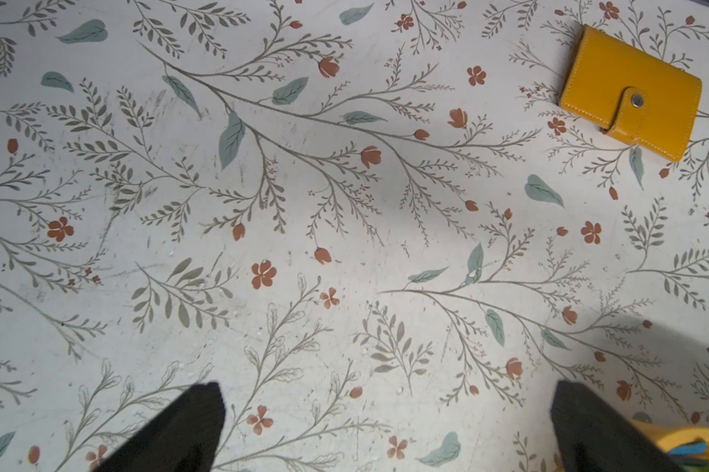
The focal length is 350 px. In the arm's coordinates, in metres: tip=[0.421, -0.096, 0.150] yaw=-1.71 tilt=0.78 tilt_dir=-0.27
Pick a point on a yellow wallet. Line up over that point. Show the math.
Yellow wallet: pixel (632, 93)
Where the gripper would land: (354, 354)
Gap right in the picture ≈ 0.209 m
Gap up in the picture ≈ 0.176 m
Picture right, in the arm's axes = (cos(yaw), sin(yaw)) = (cos(-1.71), sin(-1.71)) = (-0.139, -0.990)
Picture up, in the arm's axes = (-sin(yaw), cos(yaw)) = (0.990, -0.139)
Move = gap right × picture right + gap up × picture up = 0.209 × (-0.139, -0.990) + 0.176 × (0.990, -0.139) = (0.145, -0.231) m
Goal = tip + move = (0.421, -0.096) + (0.145, -0.231) = (0.566, -0.327) m
Length of the move = √(0.145² + (-0.231)²) = 0.273 m
Lined up to begin with (within 0.02 m)? 0.273 ≥ 0.02, so no
